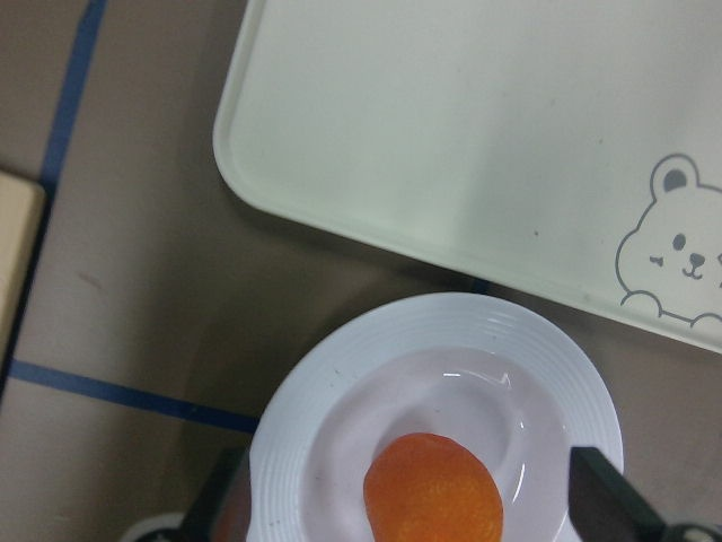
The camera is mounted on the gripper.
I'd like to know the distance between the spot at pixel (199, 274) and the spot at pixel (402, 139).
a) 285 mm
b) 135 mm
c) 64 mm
b)
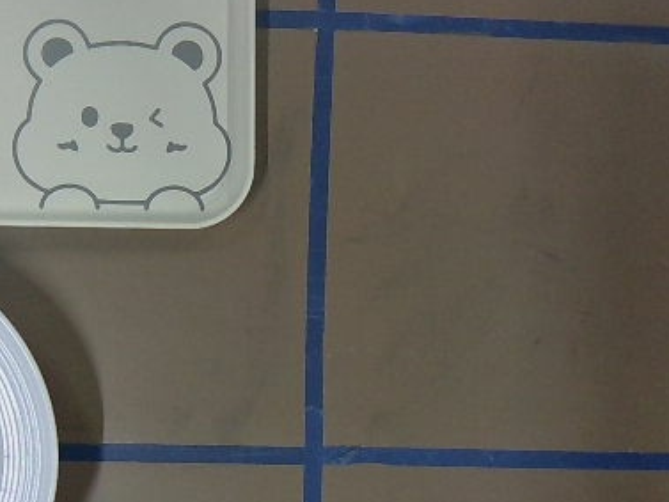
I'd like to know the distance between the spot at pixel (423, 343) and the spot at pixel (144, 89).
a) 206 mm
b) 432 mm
a)
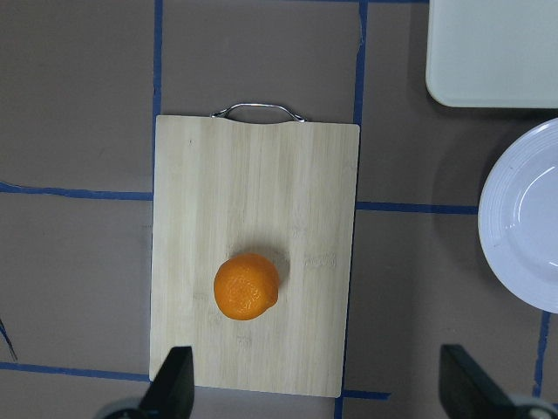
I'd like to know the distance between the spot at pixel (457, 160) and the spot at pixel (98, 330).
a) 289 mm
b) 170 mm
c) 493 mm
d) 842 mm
c)
